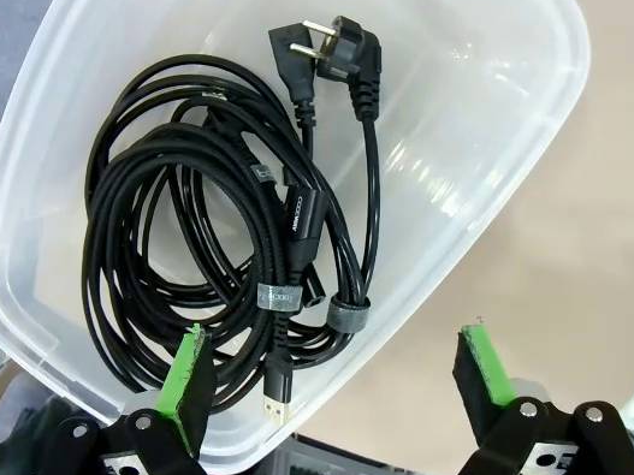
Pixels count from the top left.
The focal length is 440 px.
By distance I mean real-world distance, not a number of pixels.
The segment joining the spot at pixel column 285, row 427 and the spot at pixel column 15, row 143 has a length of 207 mm.
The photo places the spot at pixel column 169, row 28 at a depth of 238 mm.
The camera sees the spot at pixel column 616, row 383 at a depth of 363 mm.
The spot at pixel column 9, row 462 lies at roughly 1204 mm from the camera.
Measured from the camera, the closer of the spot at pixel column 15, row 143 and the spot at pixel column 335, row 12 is the spot at pixel column 15, row 143.
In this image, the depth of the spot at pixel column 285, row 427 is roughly 227 mm.
